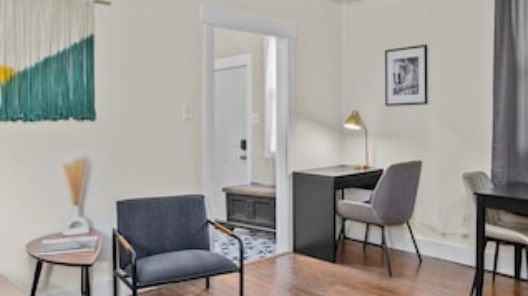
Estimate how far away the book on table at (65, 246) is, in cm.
295.9
